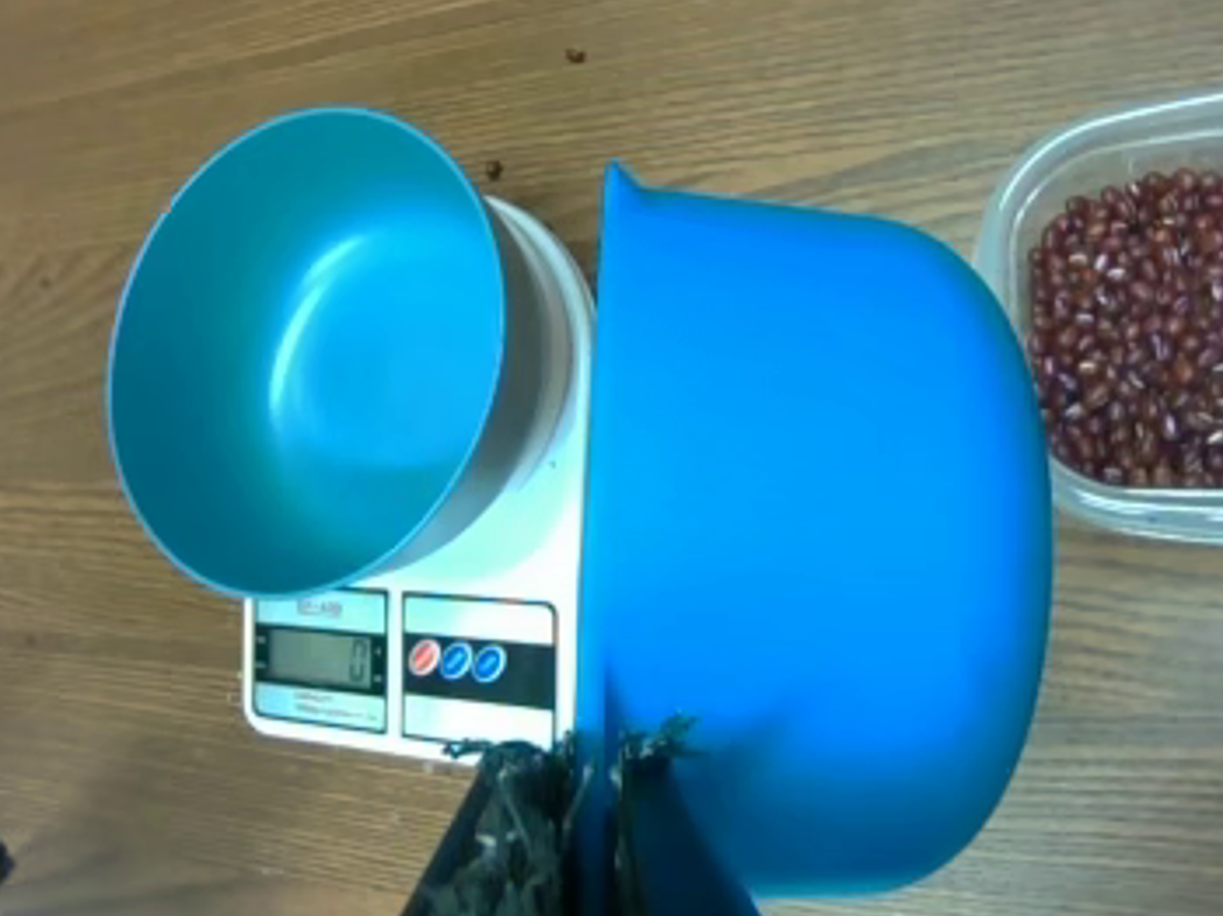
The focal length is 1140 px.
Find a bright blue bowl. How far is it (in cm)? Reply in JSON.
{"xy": [305, 365], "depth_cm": 45.2}
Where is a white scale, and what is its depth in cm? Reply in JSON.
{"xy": [403, 662], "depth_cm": 43.4}
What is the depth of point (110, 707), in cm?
51.5
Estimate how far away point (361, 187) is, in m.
0.423
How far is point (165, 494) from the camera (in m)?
0.404
